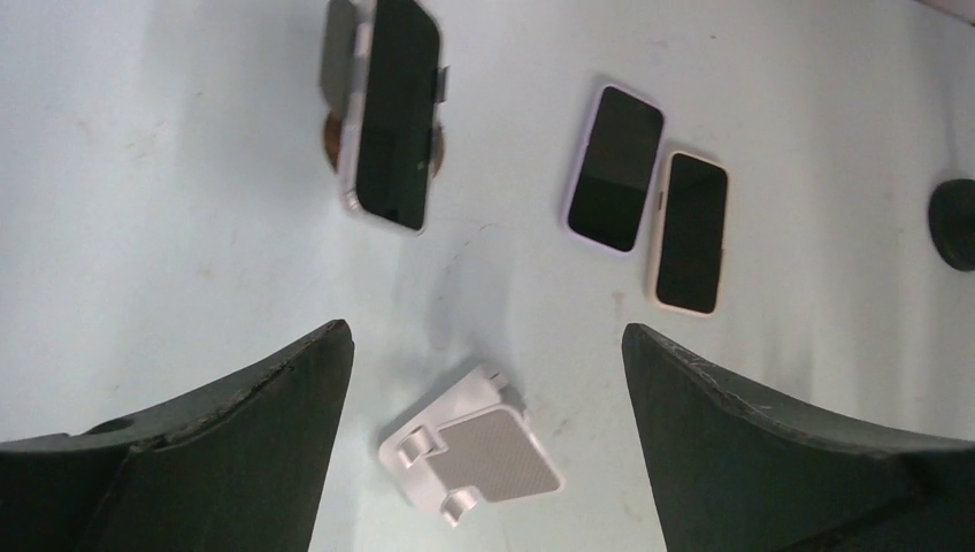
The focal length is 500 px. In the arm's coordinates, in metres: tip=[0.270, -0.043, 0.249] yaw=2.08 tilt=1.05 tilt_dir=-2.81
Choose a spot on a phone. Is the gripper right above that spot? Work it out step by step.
Phone: pixel (604, 207)
Going straight down, the gripper lands at: (394, 342)
Offset right in the image ≈ 0.178 m
Offset up in the image ≈ 0.117 m
Image right, in the arm's axes = (cos(yaw), sin(yaw)) = (cos(2.08), sin(2.08)) = (-0.487, 0.873)
Image up, in the arm's axes = (-sin(yaw), cos(yaw)) = (-0.873, -0.487)
Move = offset right × image right + offset up × image up = 0.178 × (-0.487, 0.873) + 0.117 × (-0.873, -0.487) = (-0.189, 0.098) m
New position = tip + move = (0.270, -0.043) + (-0.189, 0.098) = (0.081, 0.055) m
Length of the move = √((-0.189)² + 0.098²) = 0.213 m
Lined up (within 0.02 m)? 0.213 ≥ 0.02, so no
